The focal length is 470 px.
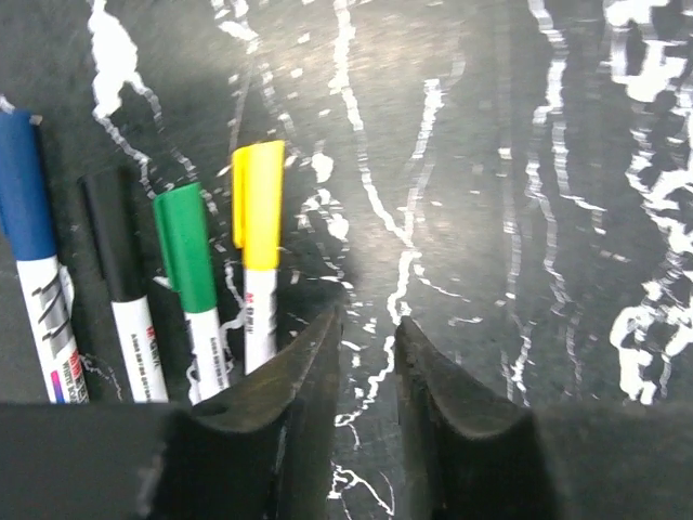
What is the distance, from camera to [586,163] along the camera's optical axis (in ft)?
0.593

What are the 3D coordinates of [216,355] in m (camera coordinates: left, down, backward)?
(0.046, 0.034, -0.168)

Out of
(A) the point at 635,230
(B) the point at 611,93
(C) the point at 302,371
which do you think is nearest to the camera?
(C) the point at 302,371

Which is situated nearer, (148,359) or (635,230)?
(148,359)

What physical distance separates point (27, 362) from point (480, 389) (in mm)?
150

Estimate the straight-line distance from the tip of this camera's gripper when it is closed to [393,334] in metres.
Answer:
0.039

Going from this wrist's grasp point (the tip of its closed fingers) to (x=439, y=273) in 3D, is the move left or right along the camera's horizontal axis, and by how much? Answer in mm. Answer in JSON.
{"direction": "right", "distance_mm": 30}

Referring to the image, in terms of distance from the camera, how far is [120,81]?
5.52 inches

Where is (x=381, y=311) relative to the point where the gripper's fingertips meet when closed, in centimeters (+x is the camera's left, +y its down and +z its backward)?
(-0.8, 0.0, -3.2)

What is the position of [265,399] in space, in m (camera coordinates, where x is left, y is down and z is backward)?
(0.015, 0.027, -0.090)

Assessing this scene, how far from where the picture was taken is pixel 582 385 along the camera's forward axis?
0.216 m

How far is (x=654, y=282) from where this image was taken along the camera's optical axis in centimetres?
20.7

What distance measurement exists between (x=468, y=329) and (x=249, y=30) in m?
0.136

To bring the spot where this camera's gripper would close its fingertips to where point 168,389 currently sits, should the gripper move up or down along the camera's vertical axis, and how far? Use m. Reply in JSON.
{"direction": "down", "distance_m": 0.027}

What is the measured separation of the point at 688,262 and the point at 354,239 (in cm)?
16.1

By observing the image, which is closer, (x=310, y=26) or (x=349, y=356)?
(x=310, y=26)

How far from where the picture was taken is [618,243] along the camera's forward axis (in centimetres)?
19.6

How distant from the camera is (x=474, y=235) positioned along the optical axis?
0.180m

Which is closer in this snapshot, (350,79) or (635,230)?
(350,79)

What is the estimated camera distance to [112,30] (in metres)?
0.136

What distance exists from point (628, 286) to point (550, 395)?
6.2 cm

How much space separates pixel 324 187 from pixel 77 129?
0.076 meters

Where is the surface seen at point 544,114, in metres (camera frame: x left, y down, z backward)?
(-0.074, -0.054, -0.171)

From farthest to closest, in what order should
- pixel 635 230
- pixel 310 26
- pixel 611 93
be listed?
pixel 635 230 → pixel 611 93 → pixel 310 26

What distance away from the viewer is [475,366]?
95mm

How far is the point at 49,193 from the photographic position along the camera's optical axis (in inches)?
5.71

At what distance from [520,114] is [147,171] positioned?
130 mm
